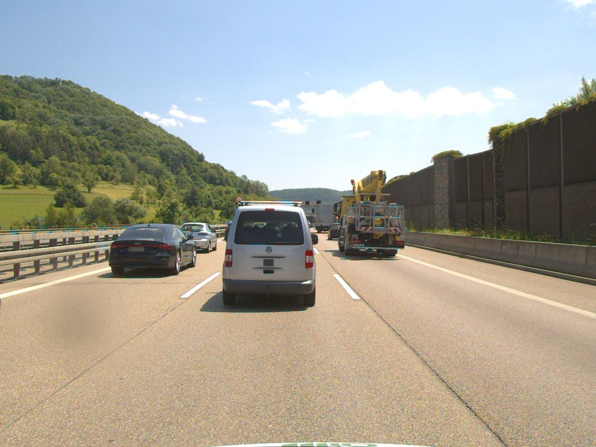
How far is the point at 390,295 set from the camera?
1282 centimetres

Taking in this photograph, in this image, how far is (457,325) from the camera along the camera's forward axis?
8.96 meters

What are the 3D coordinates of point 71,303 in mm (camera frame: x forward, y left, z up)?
(11303, 4251, -1437)

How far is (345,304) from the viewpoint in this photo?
37.1 ft

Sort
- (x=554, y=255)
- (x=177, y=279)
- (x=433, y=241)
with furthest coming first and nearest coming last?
(x=433, y=241)
(x=554, y=255)
(x=177, y=279)

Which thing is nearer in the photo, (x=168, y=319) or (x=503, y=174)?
(x=168, y=319)

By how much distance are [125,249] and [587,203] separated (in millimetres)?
15879

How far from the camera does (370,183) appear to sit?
27901mm

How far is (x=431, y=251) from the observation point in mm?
32438

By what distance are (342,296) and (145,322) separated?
4628 millimetres

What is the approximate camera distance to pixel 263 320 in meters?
9.35

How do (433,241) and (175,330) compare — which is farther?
(433,241)

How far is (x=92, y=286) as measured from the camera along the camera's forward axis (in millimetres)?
14278

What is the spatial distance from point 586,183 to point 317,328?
1625 centimetres

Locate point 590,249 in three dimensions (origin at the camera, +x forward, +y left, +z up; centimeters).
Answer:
(1712, -833, -70)

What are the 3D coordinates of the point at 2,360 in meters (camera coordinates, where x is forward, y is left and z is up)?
(6.67, 3.27, -1.45)

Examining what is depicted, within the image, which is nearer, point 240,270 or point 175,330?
point 175,330

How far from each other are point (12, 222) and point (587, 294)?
63.6 meters

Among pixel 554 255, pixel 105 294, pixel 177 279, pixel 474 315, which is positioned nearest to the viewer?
pixel 474 315

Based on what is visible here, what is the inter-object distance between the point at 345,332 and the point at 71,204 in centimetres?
7622

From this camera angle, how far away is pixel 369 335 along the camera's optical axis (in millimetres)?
8133

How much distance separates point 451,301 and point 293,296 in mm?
3366

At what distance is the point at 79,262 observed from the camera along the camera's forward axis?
23.5 metres
